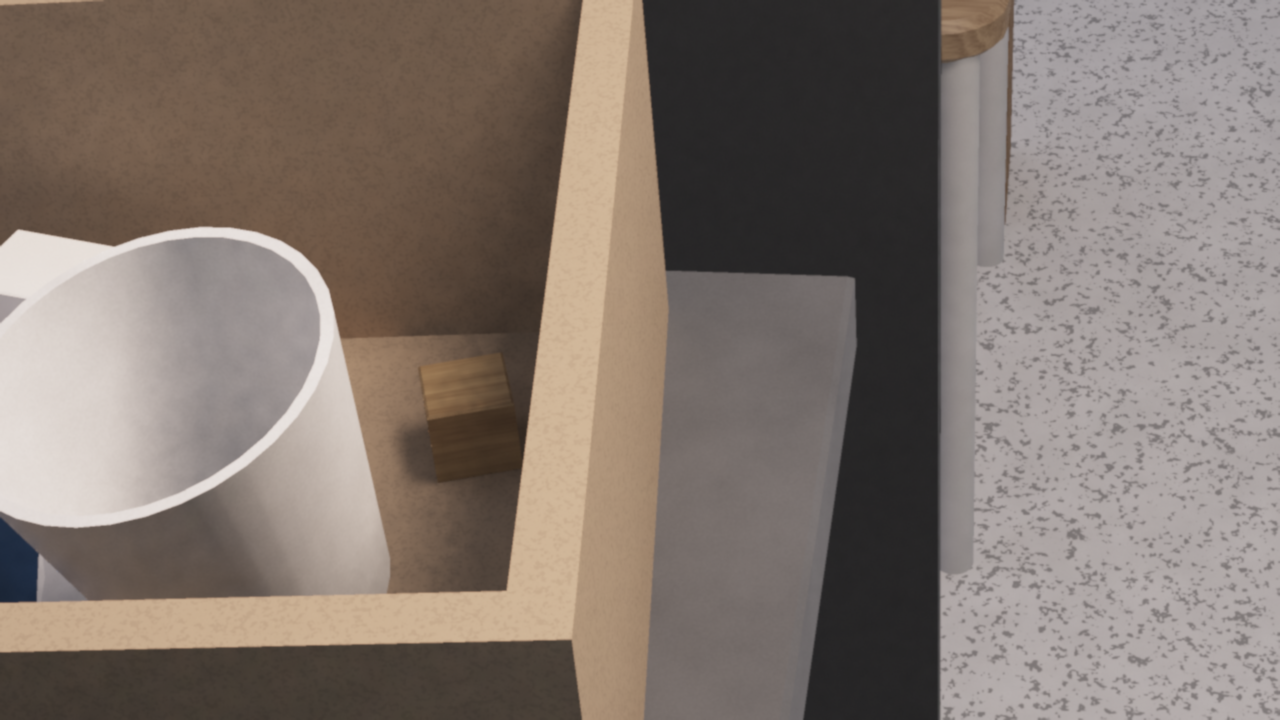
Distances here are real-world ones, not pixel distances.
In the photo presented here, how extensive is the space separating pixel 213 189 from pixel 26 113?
5.5cm

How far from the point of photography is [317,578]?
1.749ft

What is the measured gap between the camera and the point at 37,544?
510 millimetres

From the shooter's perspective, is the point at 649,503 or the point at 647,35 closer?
the point at 649,503

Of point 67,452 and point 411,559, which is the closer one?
point 67,452

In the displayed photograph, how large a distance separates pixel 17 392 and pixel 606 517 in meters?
0.141

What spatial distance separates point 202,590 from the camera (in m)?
0.515

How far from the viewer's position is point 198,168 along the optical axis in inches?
26.63

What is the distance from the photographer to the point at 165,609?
1.486 ft

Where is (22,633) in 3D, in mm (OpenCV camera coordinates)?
(-116, 52, 451)

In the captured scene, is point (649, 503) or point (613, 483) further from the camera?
point (649, 503)

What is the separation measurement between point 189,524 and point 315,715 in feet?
0.203

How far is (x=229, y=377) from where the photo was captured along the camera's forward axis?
572 mm

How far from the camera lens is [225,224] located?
0.688 metres

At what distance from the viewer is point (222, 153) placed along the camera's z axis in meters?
0.673

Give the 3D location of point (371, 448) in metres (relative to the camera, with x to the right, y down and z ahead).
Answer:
(-0.075, 0.025, 0.670)

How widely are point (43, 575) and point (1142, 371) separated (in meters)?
1.388
